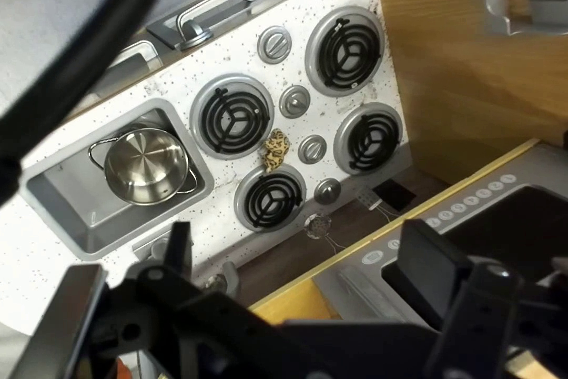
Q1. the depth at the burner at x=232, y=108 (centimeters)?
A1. 58.1 cm.

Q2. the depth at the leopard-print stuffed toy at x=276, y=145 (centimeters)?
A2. 62.5 cm.

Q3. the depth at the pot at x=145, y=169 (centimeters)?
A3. 61.2 cm.

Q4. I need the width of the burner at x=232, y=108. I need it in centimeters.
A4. 12.9 cm.

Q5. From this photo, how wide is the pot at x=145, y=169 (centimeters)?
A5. 13.1 cm.

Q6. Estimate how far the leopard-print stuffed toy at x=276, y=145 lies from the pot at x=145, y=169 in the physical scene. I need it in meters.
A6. 0.213 m.

